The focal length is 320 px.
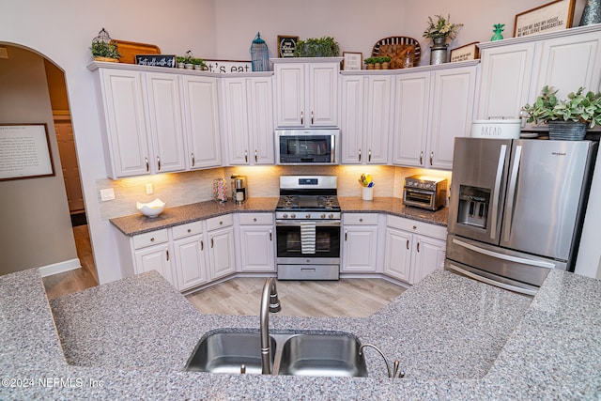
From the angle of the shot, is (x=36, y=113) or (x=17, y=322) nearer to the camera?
(x=17, y=322)

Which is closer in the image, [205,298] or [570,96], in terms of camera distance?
[570,96]

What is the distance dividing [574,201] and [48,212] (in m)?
5.59

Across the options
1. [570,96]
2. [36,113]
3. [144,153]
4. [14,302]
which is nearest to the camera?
[14,302]

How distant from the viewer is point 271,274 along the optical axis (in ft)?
13.3

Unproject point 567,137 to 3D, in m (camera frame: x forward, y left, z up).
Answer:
(2.32, -1.94, 0.46)

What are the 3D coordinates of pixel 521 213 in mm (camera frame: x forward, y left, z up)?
(2537, -1751, -104)

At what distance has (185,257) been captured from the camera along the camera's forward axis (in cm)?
353

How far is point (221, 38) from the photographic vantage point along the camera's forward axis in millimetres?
4074

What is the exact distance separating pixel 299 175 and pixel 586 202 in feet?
9.57

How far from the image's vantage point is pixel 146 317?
1555 mm

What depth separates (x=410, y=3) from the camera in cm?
391

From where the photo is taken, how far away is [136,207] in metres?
3.62

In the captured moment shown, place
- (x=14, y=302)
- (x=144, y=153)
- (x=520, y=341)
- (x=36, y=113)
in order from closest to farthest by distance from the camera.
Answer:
(x=520, y=341)
(x=14, y=302)
(x=144, y=153)
(x=36, y=113)

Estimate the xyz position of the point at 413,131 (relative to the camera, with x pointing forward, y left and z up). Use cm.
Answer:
(370, -131, 80)

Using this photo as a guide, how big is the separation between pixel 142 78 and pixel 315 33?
2.18m

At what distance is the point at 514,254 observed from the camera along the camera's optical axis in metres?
2.63

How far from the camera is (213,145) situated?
387 cm

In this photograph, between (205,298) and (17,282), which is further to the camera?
(205,298)

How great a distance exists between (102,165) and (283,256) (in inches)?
86.1

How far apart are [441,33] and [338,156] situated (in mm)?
1698

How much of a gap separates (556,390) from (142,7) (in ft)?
14.1

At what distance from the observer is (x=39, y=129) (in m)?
4.01
